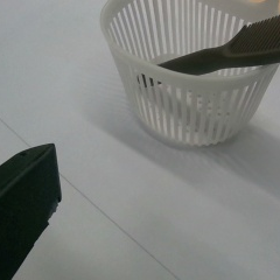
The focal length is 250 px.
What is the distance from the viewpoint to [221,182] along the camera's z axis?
20.9 cm

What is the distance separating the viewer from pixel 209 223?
0.637 feet

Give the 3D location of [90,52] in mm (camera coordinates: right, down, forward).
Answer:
(-61, -108, 319)

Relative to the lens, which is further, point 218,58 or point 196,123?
point 196,123

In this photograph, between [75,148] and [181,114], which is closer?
[181,114]

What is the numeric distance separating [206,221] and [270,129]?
104mm

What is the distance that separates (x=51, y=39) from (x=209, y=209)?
29.5 centimetres

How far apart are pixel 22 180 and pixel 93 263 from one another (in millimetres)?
148

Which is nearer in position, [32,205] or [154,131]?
[32,205]

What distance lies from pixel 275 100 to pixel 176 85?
0.139 metres

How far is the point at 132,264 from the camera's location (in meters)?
0.189

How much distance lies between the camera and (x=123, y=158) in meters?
0.237

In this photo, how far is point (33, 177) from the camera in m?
0.076

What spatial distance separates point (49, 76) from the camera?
310 millimetres

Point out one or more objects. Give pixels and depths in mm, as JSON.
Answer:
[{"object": "white slatted basket", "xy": [188, 82], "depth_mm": 151}]

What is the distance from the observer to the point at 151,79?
17.6 centimetres

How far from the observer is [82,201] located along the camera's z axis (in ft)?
0.728

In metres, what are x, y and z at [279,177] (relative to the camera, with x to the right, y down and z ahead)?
(0.116, 0.032, 0.202)
